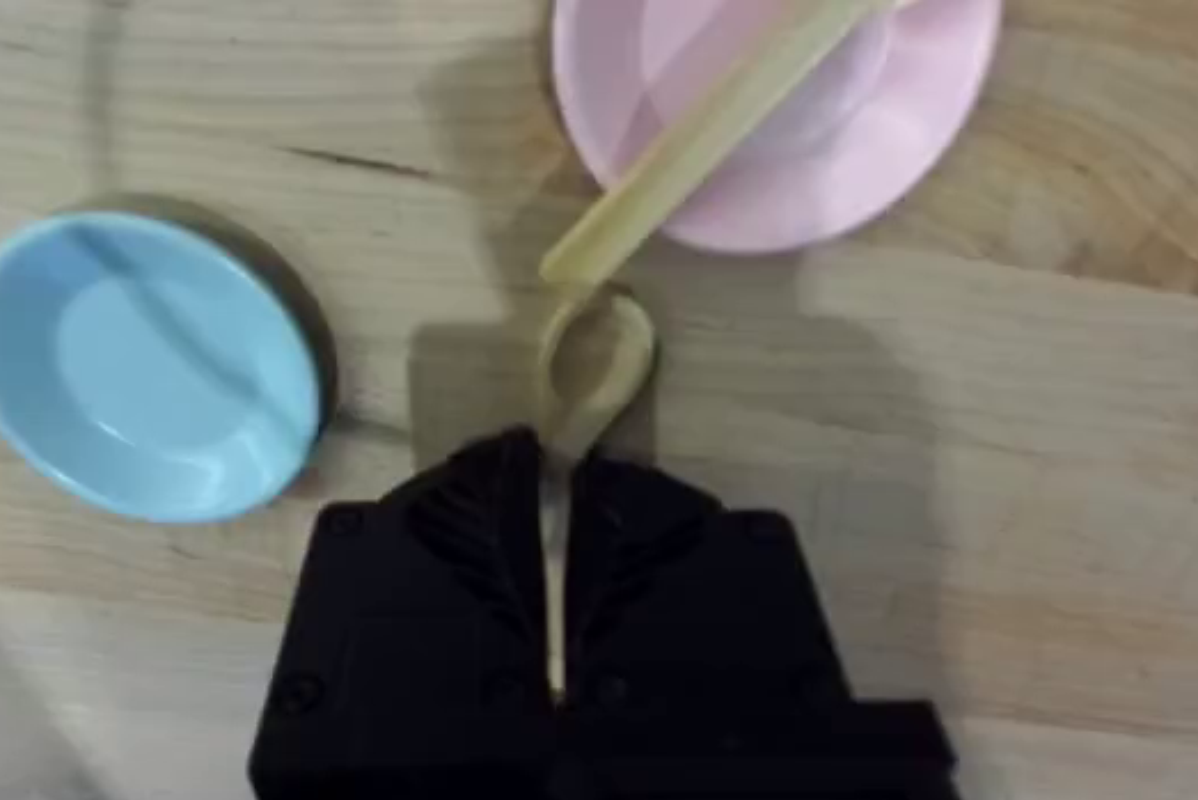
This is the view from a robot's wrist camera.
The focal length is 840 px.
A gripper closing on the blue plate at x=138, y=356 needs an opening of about 7.8 cm.
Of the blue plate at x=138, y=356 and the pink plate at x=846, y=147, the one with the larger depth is the blue plate.
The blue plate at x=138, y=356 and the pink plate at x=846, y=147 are 16.0 cm apart.
